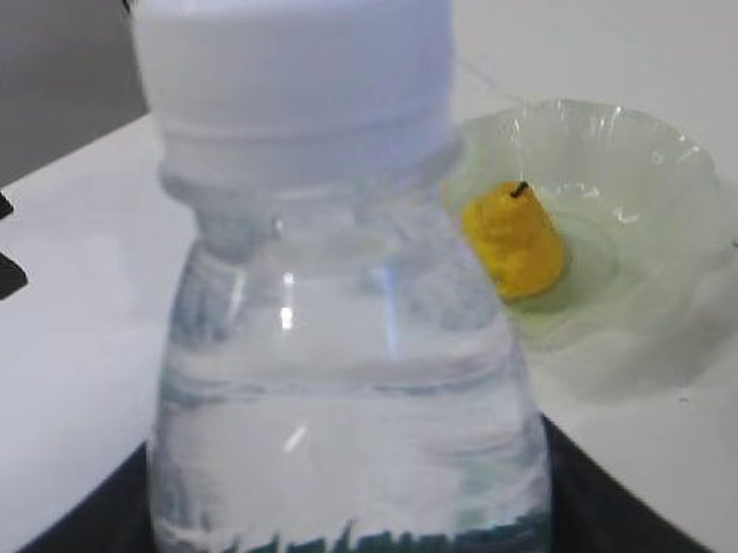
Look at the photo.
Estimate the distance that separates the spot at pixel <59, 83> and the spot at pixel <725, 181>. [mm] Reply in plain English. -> I get 939 mm.
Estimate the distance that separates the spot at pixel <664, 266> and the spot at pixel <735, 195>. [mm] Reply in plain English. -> I get 99 mm.
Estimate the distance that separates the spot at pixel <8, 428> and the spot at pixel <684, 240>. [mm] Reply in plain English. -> I get 499 mm.
